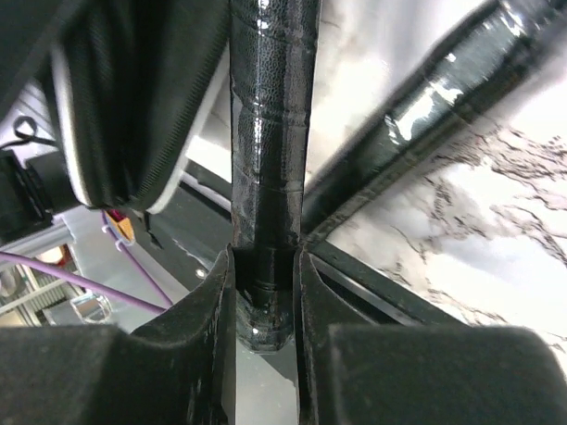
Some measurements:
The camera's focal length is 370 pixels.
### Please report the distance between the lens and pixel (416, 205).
~15.1 cm

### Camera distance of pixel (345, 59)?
~14.6 cm

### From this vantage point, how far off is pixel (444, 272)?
~15.6 cm

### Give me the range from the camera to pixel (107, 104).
~14.4 cm

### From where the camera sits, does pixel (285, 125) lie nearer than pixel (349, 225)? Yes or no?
yes

